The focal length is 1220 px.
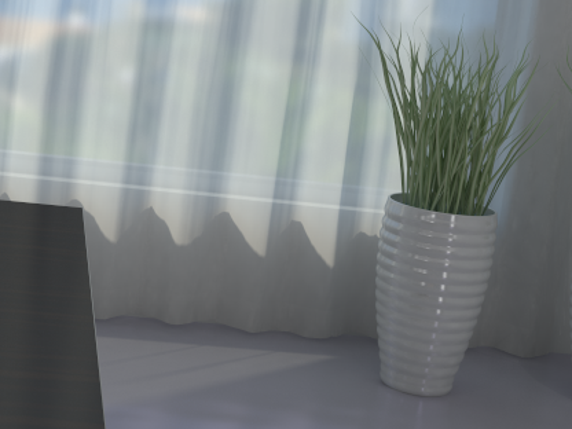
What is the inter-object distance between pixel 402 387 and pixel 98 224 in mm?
1255

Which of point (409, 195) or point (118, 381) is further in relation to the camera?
point (409, 195)

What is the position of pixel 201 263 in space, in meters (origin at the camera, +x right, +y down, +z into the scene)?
(-0.32, 0.18, 4.68)

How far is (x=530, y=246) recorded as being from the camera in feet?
16.1

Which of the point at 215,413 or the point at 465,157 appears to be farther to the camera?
the point at 465,157

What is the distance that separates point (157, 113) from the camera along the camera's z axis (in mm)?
4553

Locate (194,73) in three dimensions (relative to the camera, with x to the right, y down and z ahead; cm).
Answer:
(-34, -52, 450)

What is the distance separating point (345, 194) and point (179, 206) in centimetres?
64

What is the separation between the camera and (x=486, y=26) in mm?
4699

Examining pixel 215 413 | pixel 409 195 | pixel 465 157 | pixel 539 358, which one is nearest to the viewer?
pixel 215 413

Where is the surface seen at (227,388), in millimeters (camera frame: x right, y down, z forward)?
(-196, 571, 4093)

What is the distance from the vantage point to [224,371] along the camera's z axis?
4258mm

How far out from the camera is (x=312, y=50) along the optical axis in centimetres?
462

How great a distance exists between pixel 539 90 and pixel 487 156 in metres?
0.65

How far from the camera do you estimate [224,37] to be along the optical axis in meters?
4.49

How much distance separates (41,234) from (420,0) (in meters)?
2.80

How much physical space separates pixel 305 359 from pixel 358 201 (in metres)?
0.65

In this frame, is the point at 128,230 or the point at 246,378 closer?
the point at 246,378

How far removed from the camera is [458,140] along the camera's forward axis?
4.15 meters

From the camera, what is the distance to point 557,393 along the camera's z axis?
456cm

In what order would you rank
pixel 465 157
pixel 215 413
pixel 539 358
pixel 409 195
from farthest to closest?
pixel 539 358
pixel 409 195
pixel 465 157
pixel 215 413

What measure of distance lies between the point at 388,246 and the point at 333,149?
22.7 inches

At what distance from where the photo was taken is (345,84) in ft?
15.1
